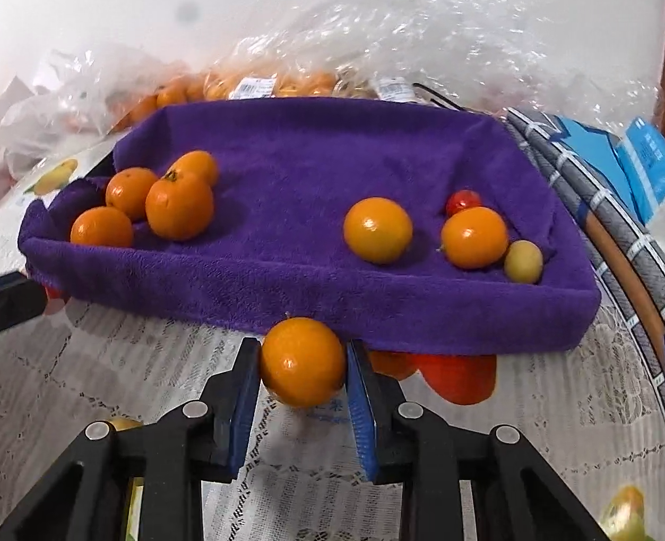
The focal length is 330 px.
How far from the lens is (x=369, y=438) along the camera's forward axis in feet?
0.246

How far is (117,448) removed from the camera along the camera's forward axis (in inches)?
2.33

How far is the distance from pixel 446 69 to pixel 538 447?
1.208ft

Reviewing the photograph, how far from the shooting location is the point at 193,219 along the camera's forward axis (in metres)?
0.172

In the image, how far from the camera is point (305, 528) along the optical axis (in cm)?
9.2

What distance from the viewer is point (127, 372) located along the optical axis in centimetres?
13.0

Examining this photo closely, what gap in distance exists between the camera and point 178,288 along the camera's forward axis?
0.135 metres

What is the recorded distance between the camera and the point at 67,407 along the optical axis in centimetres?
11.1

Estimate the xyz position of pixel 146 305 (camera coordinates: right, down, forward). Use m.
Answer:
(-0.094, 0.018, 0.146)

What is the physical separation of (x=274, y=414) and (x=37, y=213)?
19.4 cm

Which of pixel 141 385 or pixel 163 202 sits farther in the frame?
pixel 163 202

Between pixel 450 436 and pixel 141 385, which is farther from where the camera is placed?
pixel 141 385

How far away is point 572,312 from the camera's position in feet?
0.394

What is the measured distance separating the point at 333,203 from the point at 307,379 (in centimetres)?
13.3

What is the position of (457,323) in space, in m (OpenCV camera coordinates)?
(0.052, 0.022, 0.128)

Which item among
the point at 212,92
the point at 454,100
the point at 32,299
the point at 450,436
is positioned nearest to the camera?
the point at 450,436

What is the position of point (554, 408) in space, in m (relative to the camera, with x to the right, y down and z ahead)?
(0.107, 0.065, 0.119)

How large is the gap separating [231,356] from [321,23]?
0.396 metres

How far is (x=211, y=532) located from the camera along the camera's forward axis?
8.6cm

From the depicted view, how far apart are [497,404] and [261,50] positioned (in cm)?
43.9

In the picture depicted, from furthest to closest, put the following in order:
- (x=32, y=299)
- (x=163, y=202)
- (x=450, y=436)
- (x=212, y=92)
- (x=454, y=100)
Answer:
(x=212, y=92)
(x=454, y=100)
(x=163, y=202)
(x=32, y=299)
(x=450, y=436)

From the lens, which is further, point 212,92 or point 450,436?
point 212,92

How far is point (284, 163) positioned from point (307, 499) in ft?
0.733
